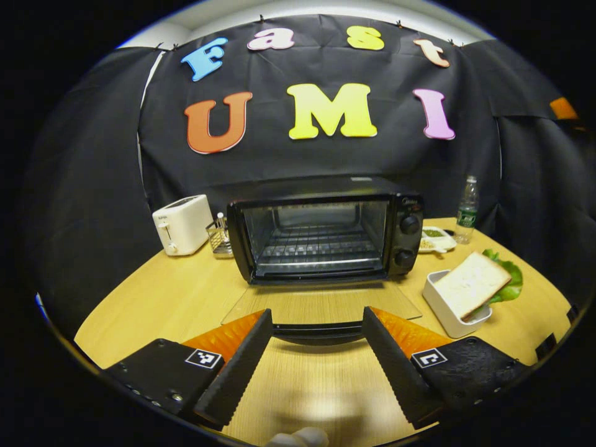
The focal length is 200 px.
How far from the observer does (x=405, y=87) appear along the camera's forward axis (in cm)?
53.0

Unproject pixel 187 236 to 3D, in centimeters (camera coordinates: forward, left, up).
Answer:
(49.1, 30.8, -3.8)

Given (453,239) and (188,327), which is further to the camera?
(453,239)

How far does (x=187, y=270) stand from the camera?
0.43 m

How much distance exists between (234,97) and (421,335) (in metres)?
0.88

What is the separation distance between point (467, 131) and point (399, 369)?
3.249 feet

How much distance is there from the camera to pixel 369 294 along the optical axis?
30.2 cm

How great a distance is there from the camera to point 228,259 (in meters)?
0.48

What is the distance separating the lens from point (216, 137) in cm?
64.6

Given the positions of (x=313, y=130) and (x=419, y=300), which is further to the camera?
(x=313, y=130)

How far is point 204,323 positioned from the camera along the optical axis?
0.26 m

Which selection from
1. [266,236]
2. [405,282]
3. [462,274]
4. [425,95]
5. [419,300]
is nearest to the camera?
[462,274]

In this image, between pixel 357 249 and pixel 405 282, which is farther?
pixel 357 249

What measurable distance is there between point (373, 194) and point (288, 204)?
126 mm

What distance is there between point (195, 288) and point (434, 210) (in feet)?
2.81

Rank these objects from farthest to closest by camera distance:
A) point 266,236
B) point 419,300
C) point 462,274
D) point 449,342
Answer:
point 266,236 > point 419,300 > point 462,274 > point 449,342

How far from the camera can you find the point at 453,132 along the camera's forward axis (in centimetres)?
54.2

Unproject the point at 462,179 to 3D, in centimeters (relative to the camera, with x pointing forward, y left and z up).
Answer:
(60.6, -69.1, 22.4)

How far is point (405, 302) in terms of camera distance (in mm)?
266

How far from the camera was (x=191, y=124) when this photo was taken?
0.63 metres

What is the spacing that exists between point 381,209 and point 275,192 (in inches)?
7.33

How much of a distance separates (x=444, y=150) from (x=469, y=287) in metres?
0.67

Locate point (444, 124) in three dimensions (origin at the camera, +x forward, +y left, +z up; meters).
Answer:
(0.540, -0.572, 0.467)
